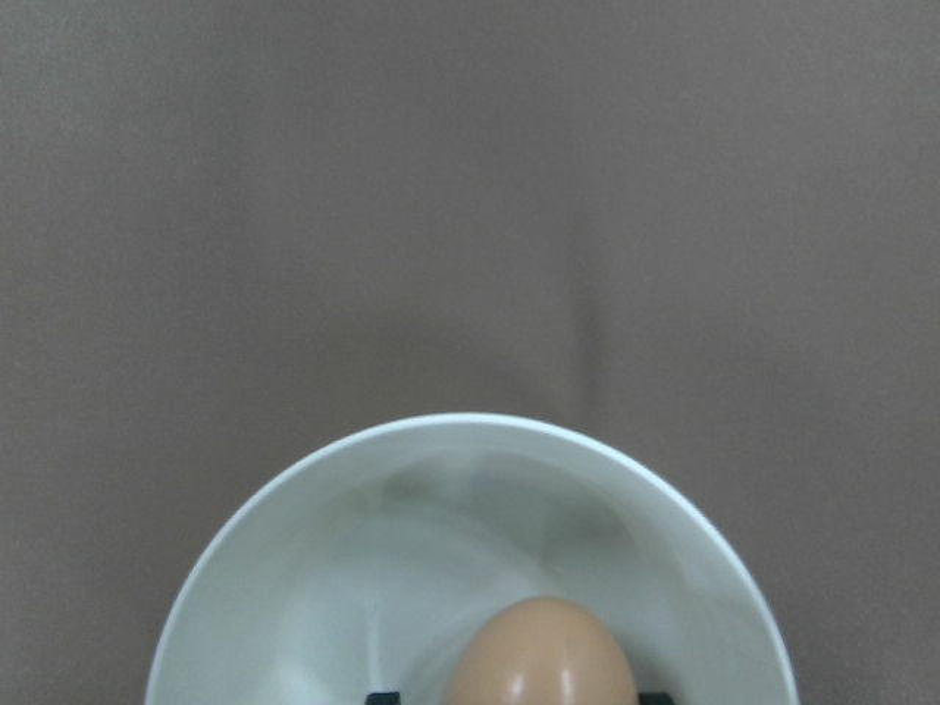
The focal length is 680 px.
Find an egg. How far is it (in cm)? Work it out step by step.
Location: (544, 652)
Edges: (464, 651), (622, 651)
Size in the image = 622 - 464 = 158 px
Physical size: about 3.4 cm
Depth = focal length * physical size / size in the image = 680 * 3.4 / 158 = 14.6 cm
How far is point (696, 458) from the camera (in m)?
0.17
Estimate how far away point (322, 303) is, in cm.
17.5
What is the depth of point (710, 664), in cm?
14.4
